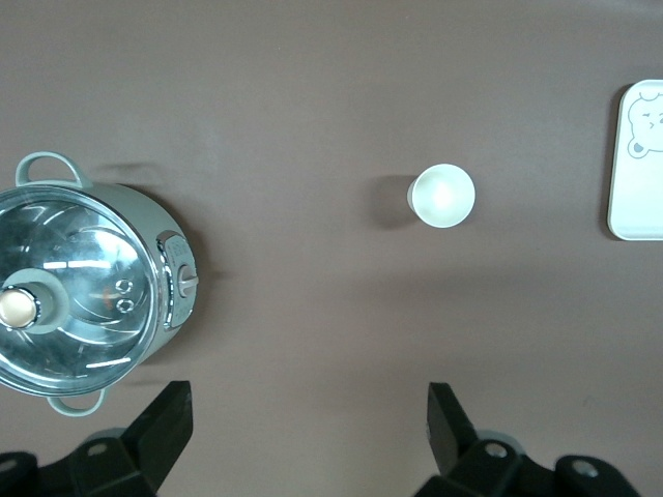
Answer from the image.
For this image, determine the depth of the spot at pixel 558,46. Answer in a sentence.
The estimated depth of the spot at pixel 558,46 from the camera is 0.545 m.
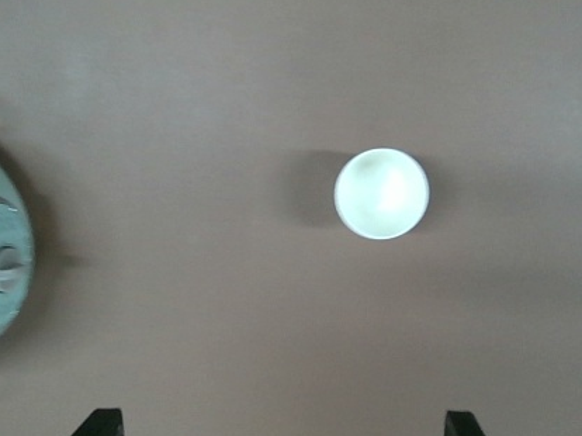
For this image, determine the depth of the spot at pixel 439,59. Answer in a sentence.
The estimated depth of the spot at pixel 439,59 from the camera is 0.521 m.
